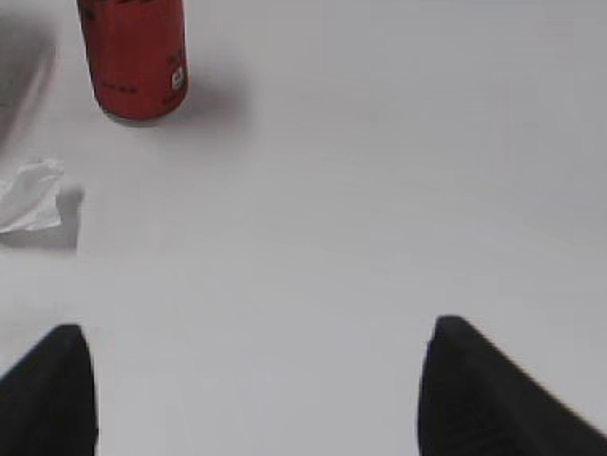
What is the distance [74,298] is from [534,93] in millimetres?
318

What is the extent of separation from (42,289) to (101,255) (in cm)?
3.5

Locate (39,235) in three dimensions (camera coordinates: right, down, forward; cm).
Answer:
(-14.3, 0.4, 41.8)

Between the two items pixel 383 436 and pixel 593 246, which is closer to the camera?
pixel 383 436

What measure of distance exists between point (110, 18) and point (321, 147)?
0.14 meters

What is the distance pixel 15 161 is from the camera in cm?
45.0

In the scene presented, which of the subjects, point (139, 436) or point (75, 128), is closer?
point (139, 436)

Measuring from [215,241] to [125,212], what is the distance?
5.5cm

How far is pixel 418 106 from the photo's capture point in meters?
0.50

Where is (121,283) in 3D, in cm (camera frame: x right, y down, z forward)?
(-9.4, 2.9, 40.3)

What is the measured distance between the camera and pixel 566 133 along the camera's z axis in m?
0.49

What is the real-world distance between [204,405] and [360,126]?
0.682ft

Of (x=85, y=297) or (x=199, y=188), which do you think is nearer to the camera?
(x=85, y=297)

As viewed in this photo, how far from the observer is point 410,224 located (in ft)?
1.44

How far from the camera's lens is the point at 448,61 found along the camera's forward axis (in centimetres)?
53.1

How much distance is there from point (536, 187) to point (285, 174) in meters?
0.15

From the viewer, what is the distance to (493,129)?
492 millimetres

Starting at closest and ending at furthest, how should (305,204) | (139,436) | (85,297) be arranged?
(139,436) → (85,297) → (305,204)

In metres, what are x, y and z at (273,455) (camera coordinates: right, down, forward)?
(-0.014, 0.102, 0.351)

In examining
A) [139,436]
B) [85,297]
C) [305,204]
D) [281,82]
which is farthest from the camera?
[281,82]

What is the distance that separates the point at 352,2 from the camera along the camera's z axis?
1.862ft

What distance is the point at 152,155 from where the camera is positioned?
0.46 meters

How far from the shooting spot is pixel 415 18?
55.9 centimetres
